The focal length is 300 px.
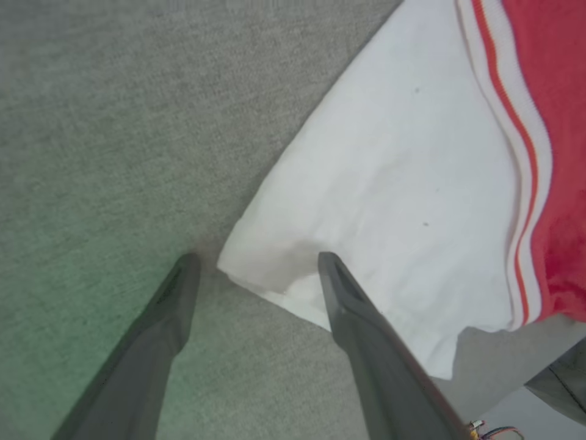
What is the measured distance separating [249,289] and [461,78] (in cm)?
12.0

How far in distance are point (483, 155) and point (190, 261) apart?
12.6 centimetres

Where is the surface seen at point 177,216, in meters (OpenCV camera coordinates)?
(-0.039, -0.001, 0.098)

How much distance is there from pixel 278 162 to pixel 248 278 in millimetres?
44

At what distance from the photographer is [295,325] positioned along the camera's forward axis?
4.97 inches

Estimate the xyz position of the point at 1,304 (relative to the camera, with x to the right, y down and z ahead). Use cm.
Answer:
(-9.1, 2.7, 8.3)

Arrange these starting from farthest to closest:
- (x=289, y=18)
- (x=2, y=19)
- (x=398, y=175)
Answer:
(x=398, y=175) > (x=289, y=18) > (x=2, y=19)

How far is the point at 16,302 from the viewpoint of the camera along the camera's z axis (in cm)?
8.5

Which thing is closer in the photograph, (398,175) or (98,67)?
(98,67)

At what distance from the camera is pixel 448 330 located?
148 mm

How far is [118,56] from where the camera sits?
0.271 feet

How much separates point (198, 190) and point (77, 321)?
0.059 meters

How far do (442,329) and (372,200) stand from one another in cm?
7.4

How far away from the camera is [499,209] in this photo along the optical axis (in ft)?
0.461

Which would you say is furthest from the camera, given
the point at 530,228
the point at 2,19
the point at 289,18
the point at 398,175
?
the point at 530,228

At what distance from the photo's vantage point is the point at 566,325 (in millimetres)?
223

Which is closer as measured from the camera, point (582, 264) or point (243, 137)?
point (243, 137)

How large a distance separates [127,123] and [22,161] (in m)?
0.032

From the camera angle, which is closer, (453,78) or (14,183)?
(14,183)

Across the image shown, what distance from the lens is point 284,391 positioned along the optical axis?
13.4cm

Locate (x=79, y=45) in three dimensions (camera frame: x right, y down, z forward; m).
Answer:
(-0.062, -0.051, 0.078)

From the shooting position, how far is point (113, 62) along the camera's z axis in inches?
3.23

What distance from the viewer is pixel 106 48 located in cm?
8.1
